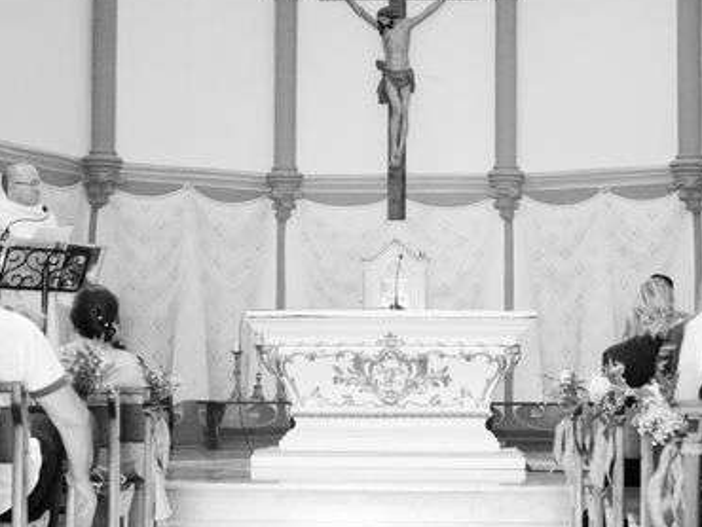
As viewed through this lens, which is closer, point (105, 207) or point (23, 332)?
point (23, 332)

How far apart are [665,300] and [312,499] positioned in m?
2.24

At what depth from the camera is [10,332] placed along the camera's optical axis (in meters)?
4.58

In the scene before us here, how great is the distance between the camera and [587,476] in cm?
660

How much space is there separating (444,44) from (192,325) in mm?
3368

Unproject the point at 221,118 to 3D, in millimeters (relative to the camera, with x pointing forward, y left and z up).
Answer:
(13553, 1146, 1281)

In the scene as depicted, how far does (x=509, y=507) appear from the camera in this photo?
8.01 meters

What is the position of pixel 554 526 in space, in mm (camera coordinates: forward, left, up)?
(7901, -1061, -1367)

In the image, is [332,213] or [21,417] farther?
[332,213]

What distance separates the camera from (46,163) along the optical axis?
12518mm

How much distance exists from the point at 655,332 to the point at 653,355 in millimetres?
279

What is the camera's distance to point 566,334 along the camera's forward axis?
13032mm

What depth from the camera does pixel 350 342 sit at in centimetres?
900

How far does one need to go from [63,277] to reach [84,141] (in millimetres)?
5876

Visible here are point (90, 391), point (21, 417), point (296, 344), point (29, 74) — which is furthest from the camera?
point (29, 74)

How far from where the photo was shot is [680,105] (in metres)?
12.9

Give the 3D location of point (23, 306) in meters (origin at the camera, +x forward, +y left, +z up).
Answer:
(8.59, 1.83, -0.24)

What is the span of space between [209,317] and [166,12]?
106 inches

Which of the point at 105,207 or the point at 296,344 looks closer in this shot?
the point at 296,344

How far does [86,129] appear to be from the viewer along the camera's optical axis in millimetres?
13096

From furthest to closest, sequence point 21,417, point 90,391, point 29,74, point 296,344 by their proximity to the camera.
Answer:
point 29,74, point 296,344, point 90,391, point 21,417

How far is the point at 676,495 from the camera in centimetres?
393

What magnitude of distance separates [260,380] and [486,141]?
2978 millimetres
